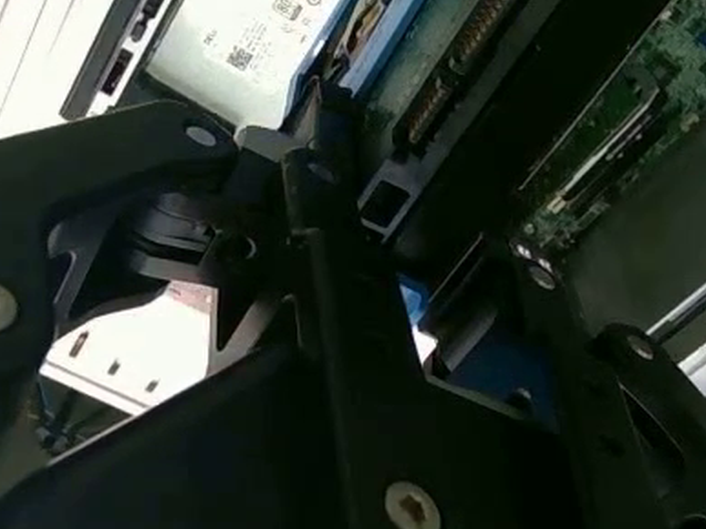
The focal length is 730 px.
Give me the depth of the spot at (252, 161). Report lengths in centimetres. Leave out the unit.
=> 11.5
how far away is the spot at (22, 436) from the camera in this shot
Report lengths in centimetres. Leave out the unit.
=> 7.1
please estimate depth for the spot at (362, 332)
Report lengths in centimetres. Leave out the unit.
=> 8.3
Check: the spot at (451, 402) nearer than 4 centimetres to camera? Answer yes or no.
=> no
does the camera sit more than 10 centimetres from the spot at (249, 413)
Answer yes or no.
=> no
